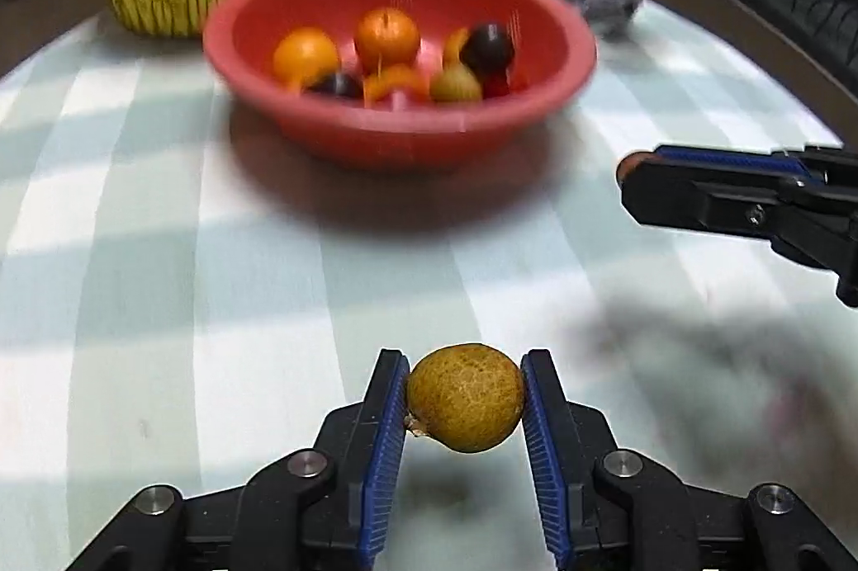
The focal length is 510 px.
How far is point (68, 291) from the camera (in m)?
0.17
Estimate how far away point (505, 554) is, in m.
0.14
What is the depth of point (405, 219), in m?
0.22
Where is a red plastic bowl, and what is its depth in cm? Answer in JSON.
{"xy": [397, 55], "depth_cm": 27.9}
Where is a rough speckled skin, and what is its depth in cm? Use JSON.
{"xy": [466, 399], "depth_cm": 10.4}
